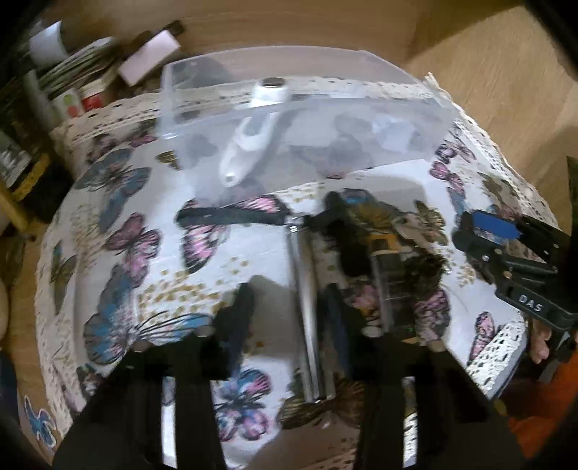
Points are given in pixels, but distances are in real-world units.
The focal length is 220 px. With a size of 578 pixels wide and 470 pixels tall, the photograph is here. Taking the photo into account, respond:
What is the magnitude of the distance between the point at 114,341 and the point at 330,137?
0.626 ft

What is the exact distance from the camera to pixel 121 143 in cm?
17.1

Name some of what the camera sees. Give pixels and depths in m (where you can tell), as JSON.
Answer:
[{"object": "clear plastic bin", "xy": [415, 145]}, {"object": "black-and-yellow lighter", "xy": [383, 246], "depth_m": 0.138}, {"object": "black strap", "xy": [231, 217], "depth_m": 0.146}]

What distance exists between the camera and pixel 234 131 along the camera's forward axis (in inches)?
3.98

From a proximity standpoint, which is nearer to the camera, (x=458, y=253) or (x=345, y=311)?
(x=345, y=311)

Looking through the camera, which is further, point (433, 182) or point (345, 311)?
point (433, 182)

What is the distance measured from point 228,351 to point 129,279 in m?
0.094

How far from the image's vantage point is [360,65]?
23.7cm

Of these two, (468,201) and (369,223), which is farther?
(468,201)

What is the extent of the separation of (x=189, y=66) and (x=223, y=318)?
0.767 ft

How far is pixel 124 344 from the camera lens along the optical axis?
0.093 m

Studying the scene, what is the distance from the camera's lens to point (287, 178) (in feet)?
0.508

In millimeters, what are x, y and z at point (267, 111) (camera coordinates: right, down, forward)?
(-11, -60, 98)

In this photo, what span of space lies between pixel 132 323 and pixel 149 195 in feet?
0.316

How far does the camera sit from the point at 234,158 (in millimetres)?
118

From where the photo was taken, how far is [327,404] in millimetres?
92

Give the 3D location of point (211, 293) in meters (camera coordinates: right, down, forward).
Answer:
(-0.045, 0.035, 0.120)

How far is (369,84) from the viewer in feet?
0.940
